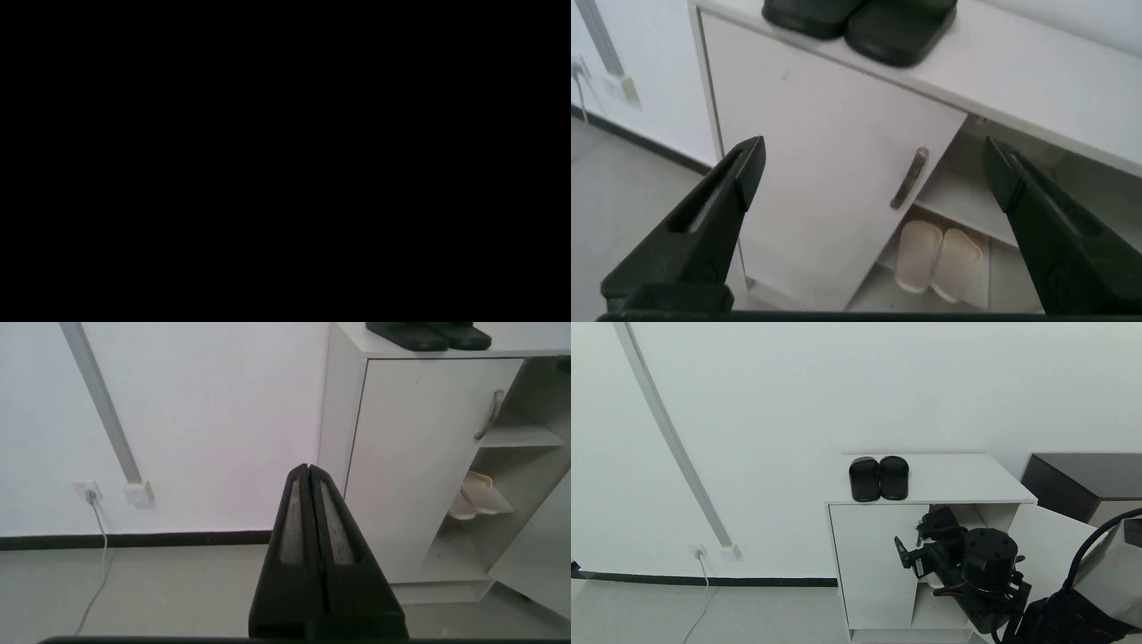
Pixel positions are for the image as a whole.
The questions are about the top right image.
3D dist the spot at (641, 201) to the spot at (1088, 221) (centimeters) ... 115
the spot at (687, 71) distance from the spot at (1042, 238) (centimeters) ... 70
closer: the spot at (687, 71) or the spot at (1088, 221) ... spot at (1088, 221)
camera depth of the spot at (1089, 272) (centimeters) ... 7
the spot at (641, 201) vs the spot at (1072, 254) farther ... spot at (641, 201)
the spot at (1042, 238) depth (centimeters) ... 9
the spot at (1103, 253) camera range (centimeters) ... 7
